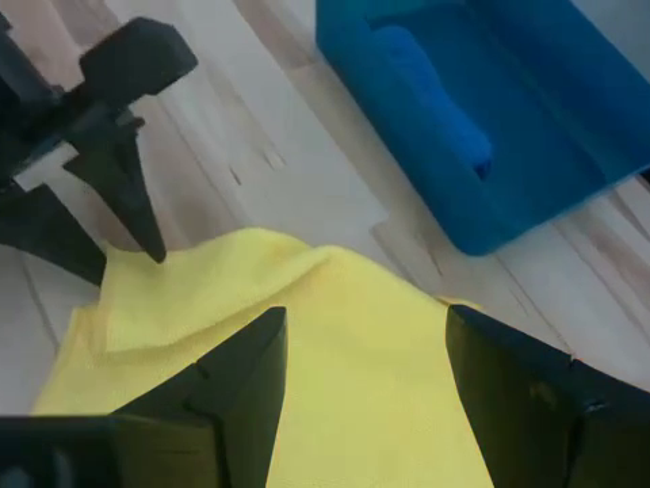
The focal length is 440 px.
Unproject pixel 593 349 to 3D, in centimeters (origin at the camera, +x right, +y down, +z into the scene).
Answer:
(18.6, 7.3, 30.1)

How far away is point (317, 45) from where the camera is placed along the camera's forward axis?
1.228ft

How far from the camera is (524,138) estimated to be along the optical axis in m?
0.370

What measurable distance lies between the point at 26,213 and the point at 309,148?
18.4 cm

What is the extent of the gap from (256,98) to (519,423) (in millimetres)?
313

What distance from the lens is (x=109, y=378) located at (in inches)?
9.35

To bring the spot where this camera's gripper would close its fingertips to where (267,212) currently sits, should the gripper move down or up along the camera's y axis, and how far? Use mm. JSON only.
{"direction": "up", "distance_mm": 41}

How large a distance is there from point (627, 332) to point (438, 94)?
0.720 feet

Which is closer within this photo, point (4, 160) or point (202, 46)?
point (4, 160)

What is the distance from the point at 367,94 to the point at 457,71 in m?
0.112

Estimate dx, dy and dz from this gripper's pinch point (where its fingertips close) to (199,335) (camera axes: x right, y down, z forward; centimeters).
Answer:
(-8.3, 3.4, 14.5)

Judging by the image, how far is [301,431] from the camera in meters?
0.244

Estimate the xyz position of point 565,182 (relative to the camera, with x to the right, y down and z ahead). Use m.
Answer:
(0.195, -0.050, 0.355)

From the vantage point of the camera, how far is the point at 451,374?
0.273 m

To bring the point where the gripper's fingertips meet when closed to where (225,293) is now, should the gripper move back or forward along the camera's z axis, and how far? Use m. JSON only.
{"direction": "forward", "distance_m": 0.148}

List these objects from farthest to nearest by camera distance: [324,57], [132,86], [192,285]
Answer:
[324,57] > [192,285] > [132,86]

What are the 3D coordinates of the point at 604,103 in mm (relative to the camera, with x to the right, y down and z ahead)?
(228, -114, 355)

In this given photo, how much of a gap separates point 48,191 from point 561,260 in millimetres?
347

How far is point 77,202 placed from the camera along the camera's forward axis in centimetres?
27.8

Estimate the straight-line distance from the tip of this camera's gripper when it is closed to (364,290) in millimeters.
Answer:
178

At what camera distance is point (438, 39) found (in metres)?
0.407

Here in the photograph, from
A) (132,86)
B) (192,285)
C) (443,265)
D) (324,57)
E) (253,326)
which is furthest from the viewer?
(324,57)

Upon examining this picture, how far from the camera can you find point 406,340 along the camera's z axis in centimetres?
27.8

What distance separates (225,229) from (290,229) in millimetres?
43

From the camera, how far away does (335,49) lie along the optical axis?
0.351m

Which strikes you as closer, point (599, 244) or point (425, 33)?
point (599, 244)

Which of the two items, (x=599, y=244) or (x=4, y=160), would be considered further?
(x=599, y=244)
